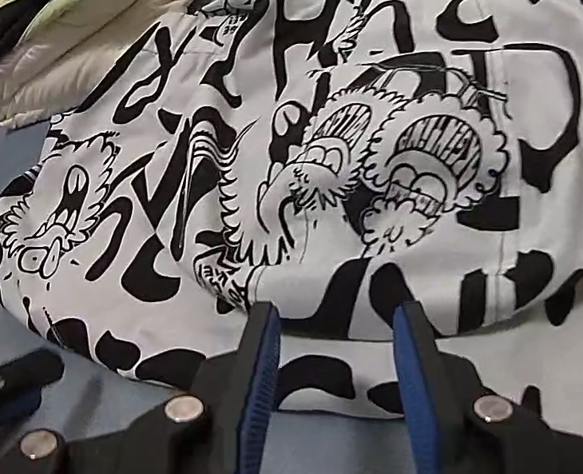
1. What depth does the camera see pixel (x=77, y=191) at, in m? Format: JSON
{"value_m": 0.324}
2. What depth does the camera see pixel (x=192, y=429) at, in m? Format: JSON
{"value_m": 0.078}
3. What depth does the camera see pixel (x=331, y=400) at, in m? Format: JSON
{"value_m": 0.175}
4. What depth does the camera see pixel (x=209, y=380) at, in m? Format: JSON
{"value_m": 0.094}
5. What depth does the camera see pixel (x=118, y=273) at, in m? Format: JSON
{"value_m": 0.265}
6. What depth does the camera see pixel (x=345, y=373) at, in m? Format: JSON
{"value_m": 0.176}
